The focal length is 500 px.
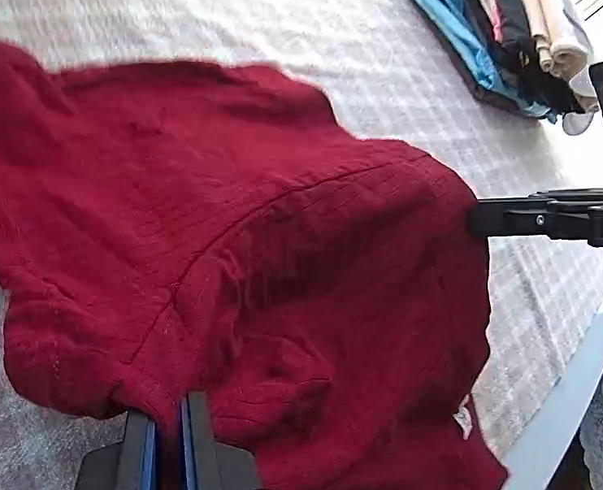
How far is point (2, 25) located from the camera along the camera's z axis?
1.007 feet

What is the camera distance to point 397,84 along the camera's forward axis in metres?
0.63

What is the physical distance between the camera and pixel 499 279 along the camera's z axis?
1.905 feet

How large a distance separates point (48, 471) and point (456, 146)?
61.1 centimetres

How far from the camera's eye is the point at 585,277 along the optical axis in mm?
828

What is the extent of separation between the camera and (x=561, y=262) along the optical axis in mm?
759

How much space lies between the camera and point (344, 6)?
649mm

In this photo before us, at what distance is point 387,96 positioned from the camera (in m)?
0.59

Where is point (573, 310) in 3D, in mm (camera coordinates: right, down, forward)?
(449, 93, 727)

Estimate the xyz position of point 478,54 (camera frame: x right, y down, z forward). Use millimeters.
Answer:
(333, -336, 821)

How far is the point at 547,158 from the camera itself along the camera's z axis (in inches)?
37.49

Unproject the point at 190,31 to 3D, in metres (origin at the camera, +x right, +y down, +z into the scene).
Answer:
(-0.093, -0.199, 0.428)

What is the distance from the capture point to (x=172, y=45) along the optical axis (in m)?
0.40
